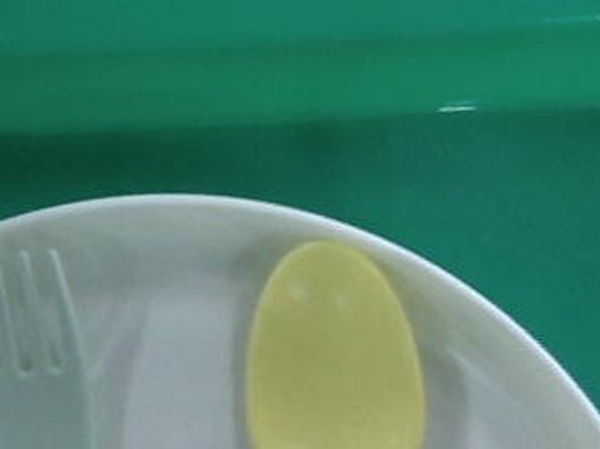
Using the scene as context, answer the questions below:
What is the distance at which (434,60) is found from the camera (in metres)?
0.153

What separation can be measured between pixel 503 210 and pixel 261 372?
0.192 feet

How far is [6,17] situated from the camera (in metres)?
0.137

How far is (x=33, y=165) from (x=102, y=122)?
1.6 cm

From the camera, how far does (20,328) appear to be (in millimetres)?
154

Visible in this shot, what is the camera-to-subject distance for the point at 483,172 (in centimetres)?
17.1

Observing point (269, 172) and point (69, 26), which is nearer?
point (69, 26)

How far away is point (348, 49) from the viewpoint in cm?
14.6

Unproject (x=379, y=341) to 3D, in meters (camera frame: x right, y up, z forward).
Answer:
(0.015, -0.021, 0.157)

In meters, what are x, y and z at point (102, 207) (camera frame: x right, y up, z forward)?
(-0.035, 0.003, 0.148)

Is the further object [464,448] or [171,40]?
[464,448]

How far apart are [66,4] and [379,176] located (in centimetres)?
6.9

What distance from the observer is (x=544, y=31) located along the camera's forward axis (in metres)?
0.144

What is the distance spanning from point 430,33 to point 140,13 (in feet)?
0.160

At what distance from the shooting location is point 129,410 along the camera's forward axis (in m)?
0.161

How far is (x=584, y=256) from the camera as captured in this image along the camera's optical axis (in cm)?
17.2

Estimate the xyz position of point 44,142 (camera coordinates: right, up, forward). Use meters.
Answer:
(-0.051, 0.016, 0.165)

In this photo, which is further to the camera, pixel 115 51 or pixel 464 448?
pixel 464 448

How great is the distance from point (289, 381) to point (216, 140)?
49 millimetres

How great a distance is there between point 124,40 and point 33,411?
0.230 ft

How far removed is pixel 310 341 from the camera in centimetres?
15.7
